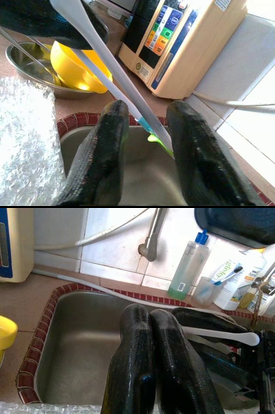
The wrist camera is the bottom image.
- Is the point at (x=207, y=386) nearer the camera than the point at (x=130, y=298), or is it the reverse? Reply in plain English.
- The point at (x=207, y=386) and the point at (x=130, y=298) differ in depth, and the closer of them is the point at (x=207, y=386).
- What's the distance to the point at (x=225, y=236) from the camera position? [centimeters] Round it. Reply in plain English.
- Along the camera's viewing axis, the point at (x=225, y=236) is 52 cm out.
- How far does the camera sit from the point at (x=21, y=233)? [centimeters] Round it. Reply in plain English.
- From the viewpoint of this photo, the point at (x=21, y=233) is 28 cm away.
